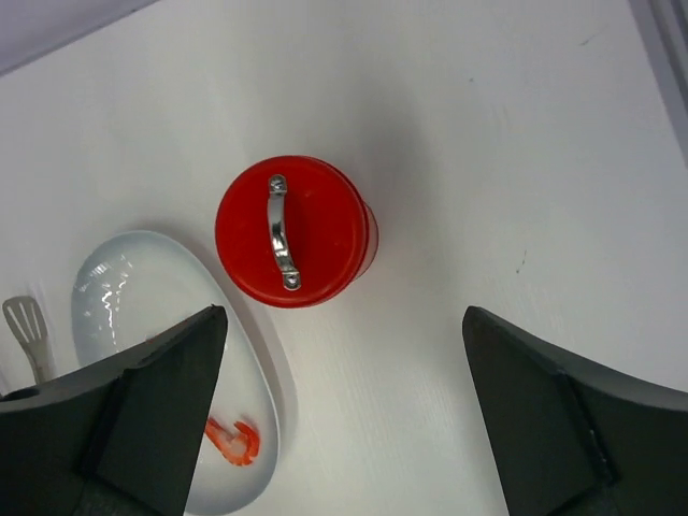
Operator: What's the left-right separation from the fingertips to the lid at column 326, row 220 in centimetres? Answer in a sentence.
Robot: Centering the tool tip on the lid at column 326, row 220 calls for a sideways translation of 1.2 centimeters to the left.
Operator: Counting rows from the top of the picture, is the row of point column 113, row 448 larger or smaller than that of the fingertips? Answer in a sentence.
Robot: The row number is larger for point column 113, row 448.
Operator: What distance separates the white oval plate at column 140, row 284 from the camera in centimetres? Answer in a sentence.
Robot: From where the picture was taken, the white oval plate at column 140, row 284 is about 46.6 centimeters away.
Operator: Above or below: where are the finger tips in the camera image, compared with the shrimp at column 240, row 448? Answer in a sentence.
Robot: In the camera image, the finger tips are above the shrimp at column 240, row 448.
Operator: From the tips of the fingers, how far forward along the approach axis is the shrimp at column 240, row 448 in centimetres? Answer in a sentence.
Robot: The forward offset of the shrimp at column 240, row 448 from the gripper's fingertips along the gripper's pointing direction is 5.5 centimeters.
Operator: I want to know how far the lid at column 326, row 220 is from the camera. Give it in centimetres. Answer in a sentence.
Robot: The depth of the lid at column 326, row 220 is 28.1 centimeters.
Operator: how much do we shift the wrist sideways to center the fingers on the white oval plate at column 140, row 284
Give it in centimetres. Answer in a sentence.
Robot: Seen from the wrist camera, the white oval plate at column 140, row 284 is offset from the fingertips by 22.9 centimeters to the left.
